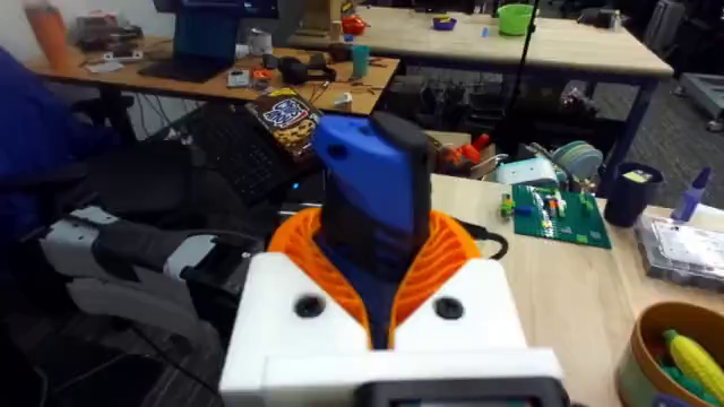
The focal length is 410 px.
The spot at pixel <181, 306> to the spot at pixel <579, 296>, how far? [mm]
My estimate is 550mm.

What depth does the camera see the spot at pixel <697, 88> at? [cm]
Estimated at 357.2cm.

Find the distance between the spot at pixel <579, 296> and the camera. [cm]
Estimated at 62.4cm.

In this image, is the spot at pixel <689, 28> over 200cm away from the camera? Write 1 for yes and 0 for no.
1

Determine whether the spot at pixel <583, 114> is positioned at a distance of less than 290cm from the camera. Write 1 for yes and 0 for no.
1

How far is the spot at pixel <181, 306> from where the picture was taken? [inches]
Roughly 15.6in from the viewpoint.

